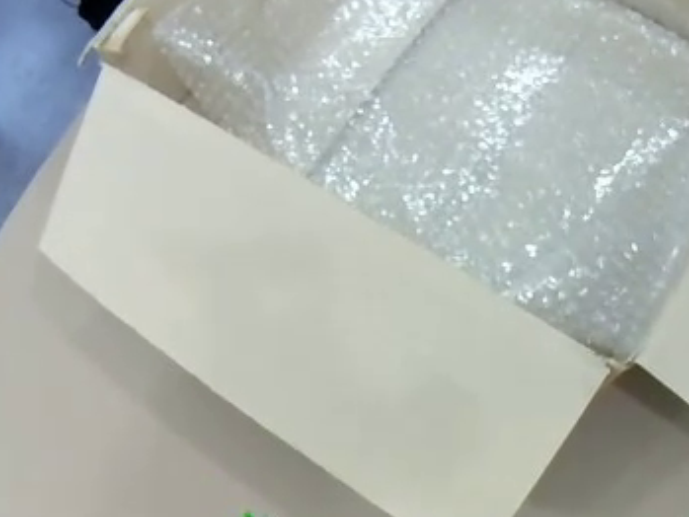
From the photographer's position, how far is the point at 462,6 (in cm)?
48.7

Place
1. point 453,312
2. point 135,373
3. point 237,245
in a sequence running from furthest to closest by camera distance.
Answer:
point 135,373 → point 237,245 → point 453,312

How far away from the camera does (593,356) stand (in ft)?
1.012

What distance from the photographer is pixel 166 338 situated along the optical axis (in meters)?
0.402

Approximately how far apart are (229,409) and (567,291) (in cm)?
22.2

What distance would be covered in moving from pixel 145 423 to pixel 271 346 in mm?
137

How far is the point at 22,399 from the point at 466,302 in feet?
1.105

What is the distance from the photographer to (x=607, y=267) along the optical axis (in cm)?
41.2

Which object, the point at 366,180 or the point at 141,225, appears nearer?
the point at 141,225

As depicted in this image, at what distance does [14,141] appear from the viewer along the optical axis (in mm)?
1730

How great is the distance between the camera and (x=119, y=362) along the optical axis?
0.470 meters

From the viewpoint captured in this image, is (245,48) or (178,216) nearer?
(178,216)

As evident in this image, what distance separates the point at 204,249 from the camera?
1.277ft

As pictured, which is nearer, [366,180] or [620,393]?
[620,393]

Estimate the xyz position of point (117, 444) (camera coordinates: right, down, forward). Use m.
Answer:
(-0.155, 0.120, 0.453)

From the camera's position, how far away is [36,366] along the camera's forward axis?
0.484 meters

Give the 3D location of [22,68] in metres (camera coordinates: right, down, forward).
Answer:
(-0.896, -0.534, 1.806)

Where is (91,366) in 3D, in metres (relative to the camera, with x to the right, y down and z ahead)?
(-0.177, 0.070, 0.474)

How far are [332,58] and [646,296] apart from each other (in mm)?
262

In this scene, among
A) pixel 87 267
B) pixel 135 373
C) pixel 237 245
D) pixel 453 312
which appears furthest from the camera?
pixel 135 373

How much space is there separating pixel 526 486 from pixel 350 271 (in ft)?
0.447

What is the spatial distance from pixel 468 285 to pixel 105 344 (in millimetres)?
271

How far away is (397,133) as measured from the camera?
467 mm
